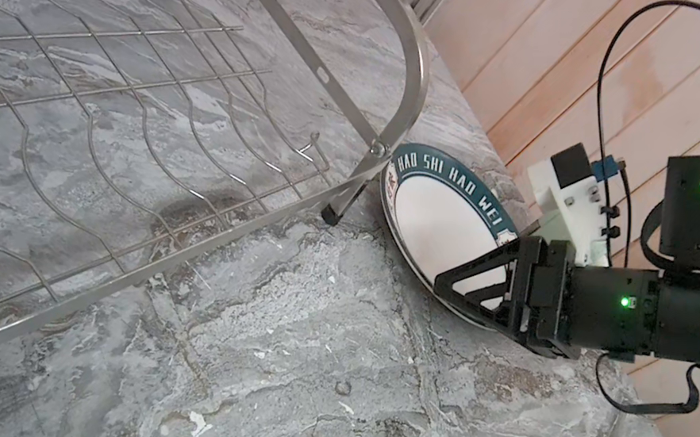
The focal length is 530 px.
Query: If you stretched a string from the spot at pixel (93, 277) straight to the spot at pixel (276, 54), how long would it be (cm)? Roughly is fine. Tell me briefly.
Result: Between the spot at pixel (93, 277) and the spot at pixel (276, 54), the distance is 30 centimeters.
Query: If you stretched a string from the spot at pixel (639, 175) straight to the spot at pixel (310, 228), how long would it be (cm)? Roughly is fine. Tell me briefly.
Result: Between the spot at pixel (639, 175) and the spot at pixel (310, 228), the distance is 46 centimeters.
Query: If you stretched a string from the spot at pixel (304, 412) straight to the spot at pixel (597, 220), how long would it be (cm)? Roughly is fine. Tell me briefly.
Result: Between the spot at pixel (304, 412) and the spot at pixel (597, 220), the distance is 25 centimeters.
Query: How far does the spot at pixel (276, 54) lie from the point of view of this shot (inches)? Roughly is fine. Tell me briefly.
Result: Seen from the camera, the spot at pixel (276, 54) lies at a depth of 21 inches.
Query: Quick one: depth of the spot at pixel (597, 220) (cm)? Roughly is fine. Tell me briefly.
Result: The z-distance from the camera to the spot at pixel (597, 220) is 40 centimeters.
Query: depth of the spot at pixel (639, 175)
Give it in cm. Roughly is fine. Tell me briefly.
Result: In camera coordinates, the spot at pixel (639, 175) has a depth of 67 centimeters.
